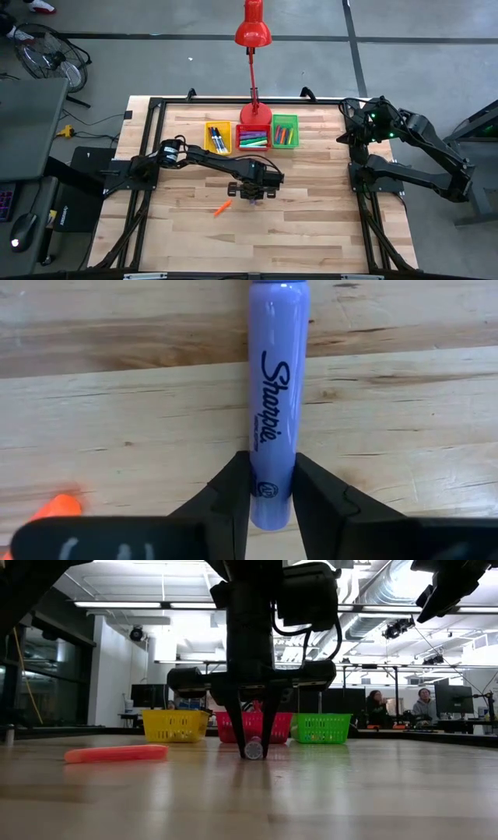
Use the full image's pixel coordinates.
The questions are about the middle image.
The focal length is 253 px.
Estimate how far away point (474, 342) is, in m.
0.070
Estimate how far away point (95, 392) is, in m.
0.069
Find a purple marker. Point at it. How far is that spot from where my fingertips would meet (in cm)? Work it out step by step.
Where the fingertips would meet: pixel (273, 466), depth ≈ 11.0 cm
Purple marker: pixel (277, 397), depth ≈ 6.7 cm
Forward = object depth - fingertip depth = 6.7 - 11.0 = -4.3 cm
Right of the fingertips ≈ -0.3 cm
Down from the fingertips ≈ -2.6 cm
Distance = sqrt(forward^2 + right^2 + down^2) = sqrt((-4.3)^2 + (-0.3)^2 + (-2.6)^2) = 5.0 cm
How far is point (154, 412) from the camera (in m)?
0.071
